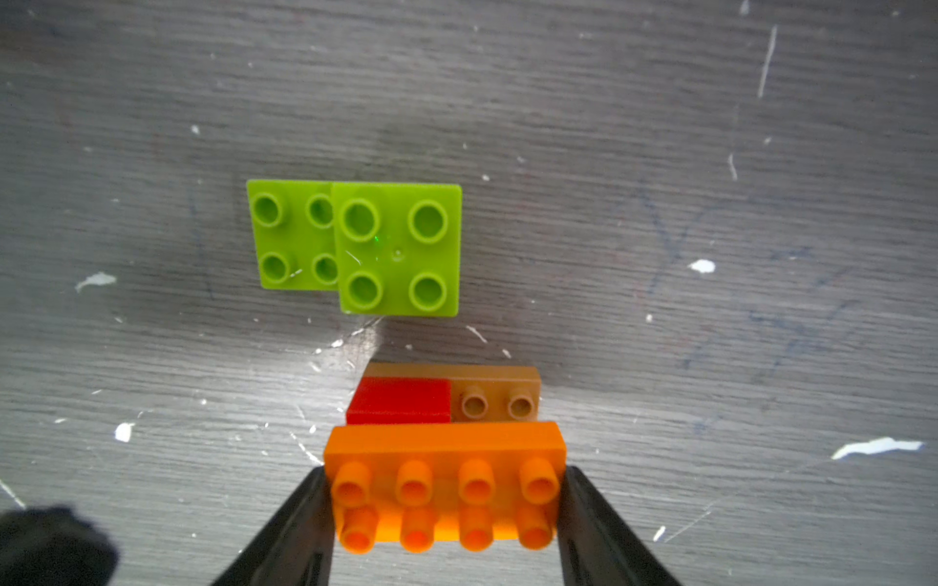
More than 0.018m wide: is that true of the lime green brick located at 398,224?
Yes
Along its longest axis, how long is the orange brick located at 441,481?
around 0.056m
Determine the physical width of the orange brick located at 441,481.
About 0.029m, judging by the image.
